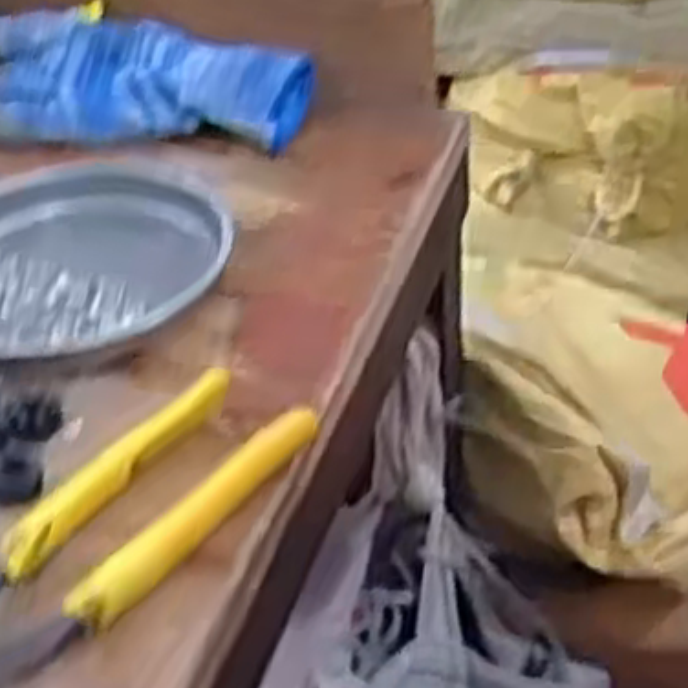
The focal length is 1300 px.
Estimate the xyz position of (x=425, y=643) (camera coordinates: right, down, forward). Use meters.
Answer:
(0.043, 0.160, 0.712)

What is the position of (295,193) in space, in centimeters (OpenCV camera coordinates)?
(-2.2, -6.8, 58.4)

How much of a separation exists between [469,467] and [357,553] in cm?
7.9

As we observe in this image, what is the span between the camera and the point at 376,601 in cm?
73.2

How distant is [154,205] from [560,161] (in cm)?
135.5

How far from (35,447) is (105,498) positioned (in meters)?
0.044

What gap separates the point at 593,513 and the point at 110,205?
0.290 metres

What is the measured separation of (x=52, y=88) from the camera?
0.623m

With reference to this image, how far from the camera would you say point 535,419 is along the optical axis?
0.675 metres

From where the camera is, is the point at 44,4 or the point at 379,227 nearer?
the point at 379,227

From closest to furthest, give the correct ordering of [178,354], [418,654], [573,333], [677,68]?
[178,354] → [418,654] → [573,333] → [677,68]

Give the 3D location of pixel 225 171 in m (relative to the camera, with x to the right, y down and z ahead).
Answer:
(-0.054, -0.080, 0.594)

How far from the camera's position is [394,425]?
695mm

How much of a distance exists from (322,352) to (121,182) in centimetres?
14.0

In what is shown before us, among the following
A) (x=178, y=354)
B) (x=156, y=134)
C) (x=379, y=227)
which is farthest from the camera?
(x=156, y=134)

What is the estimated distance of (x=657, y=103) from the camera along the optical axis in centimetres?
178.9

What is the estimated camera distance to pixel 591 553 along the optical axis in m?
0.677

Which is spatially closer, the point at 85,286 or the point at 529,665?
the point at 85,286

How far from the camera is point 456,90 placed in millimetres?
1876

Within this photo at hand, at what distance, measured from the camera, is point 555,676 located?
718 millimetres

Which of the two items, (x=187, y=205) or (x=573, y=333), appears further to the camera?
(x=573, y=333)

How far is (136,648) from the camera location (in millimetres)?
370

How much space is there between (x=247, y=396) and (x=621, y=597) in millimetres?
345
